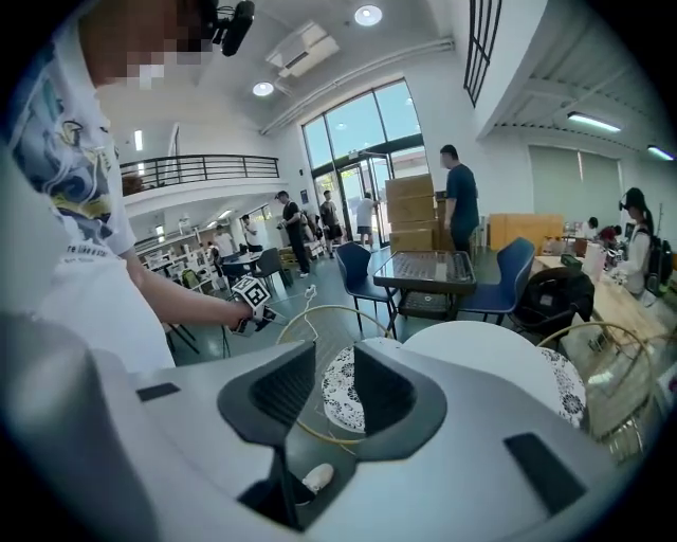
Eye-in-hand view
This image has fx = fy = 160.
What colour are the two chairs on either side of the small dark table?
The two chairs are blue.
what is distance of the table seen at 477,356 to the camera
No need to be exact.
Approximately 0.4 m
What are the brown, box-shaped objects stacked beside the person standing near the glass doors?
They appear to be cardboard boxes.
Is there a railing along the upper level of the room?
Yes, a railing runs along the upper level.
